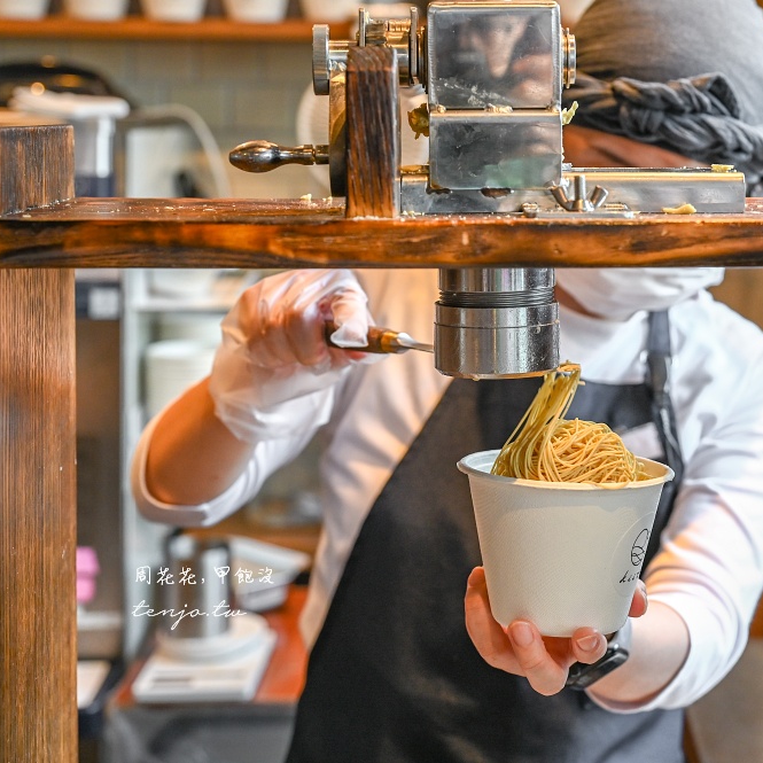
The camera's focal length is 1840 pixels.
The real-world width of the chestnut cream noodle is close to 76 millimeters.
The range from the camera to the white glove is 1212 millimeters.
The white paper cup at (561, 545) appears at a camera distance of 975 millimeters.
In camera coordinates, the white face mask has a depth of 1351 millimeters.
